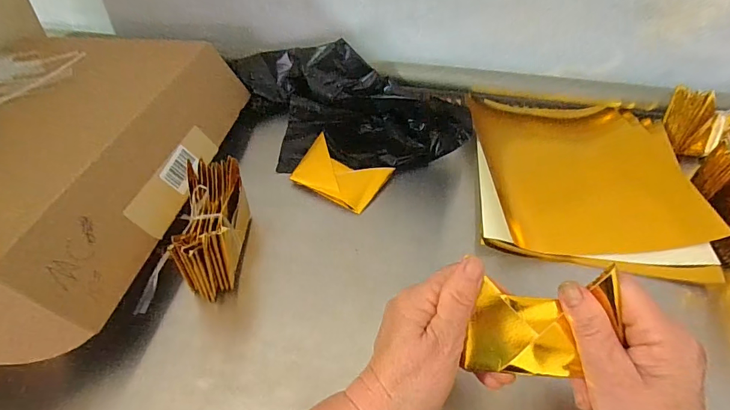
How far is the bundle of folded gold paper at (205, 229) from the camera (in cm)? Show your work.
Endpoints: (230, 156), (199, 296)
True size ≈ 13.5 cm
Size in pixels = √((230 − 199)² + (296 − 156)²) = 143 px
Focal length ≈ 410 px
Distance = focal length × true size / size in pixels = 410 × 13.5 / 143 = 38.7 cm
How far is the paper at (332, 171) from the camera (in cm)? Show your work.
Endpoints: (304, 155), (378, 192)
True size ≈ 9.6 cm
Size in pixels = √((378 − 304)² + (192 − 155)²) = 83 px
Distance = focal length × true size / size in pixels = 410 × 9.6 / 83 = 47.4 cm
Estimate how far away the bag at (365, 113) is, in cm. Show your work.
Endpoints: (228, 61), (471, 134)
True size ≈ 32.6 cm
Size in pixels = √((471 − 228)² + (134 − 61)²) = 254 px
Distance = focal length × true size / size in pixels = 410 × 32.6 / 254 = 52.6 cm
